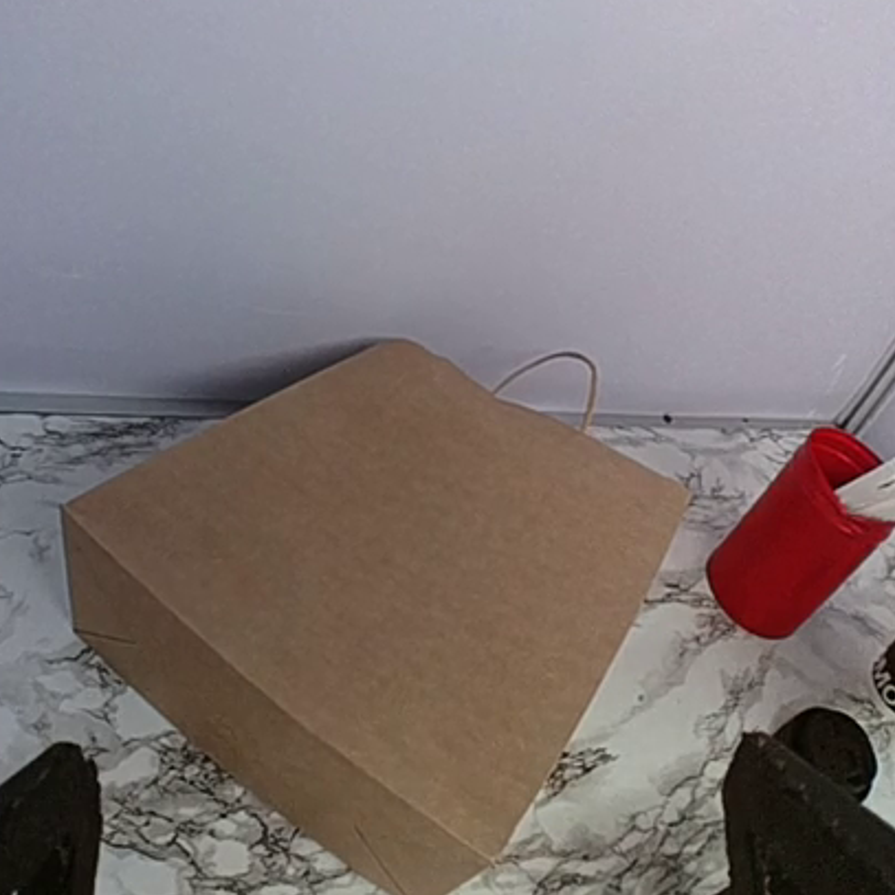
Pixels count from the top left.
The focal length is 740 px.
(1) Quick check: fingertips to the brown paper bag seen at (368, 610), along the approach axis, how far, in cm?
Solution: 21.6
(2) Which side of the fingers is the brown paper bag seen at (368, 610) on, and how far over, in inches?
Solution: left: 0.7
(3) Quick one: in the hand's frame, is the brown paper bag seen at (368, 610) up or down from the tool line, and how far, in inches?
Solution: down: 5.9
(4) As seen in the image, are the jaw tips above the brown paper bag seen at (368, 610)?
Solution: no
